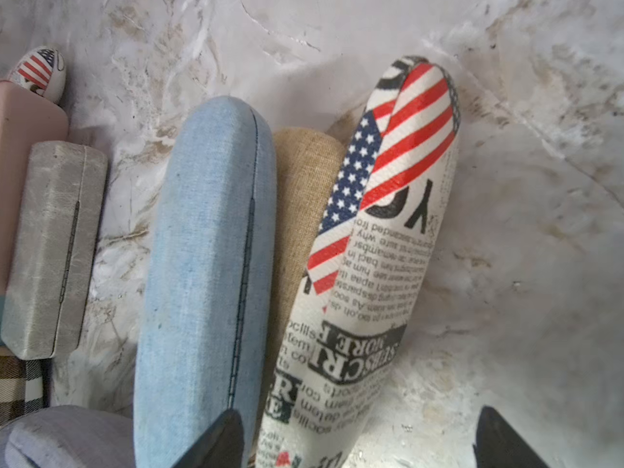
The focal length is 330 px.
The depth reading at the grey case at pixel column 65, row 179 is 0.249 m.
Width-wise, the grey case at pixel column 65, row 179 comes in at 0.061 m.
